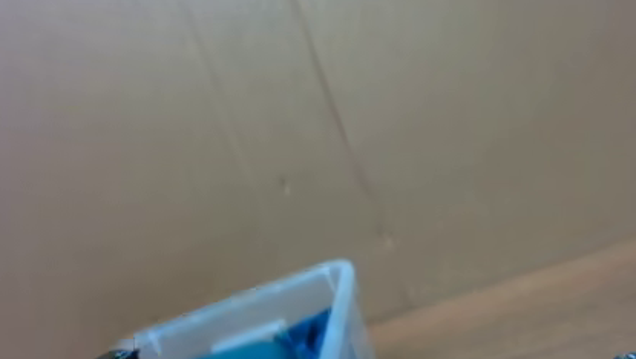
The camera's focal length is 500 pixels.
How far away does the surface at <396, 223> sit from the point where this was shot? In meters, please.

0.635 m

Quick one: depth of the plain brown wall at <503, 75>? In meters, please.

0.571 m

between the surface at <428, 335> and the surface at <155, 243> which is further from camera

the surface at <155, 243>

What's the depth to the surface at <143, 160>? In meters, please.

0.693 m

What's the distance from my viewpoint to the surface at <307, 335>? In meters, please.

0.491 m

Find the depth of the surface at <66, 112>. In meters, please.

0.704 m

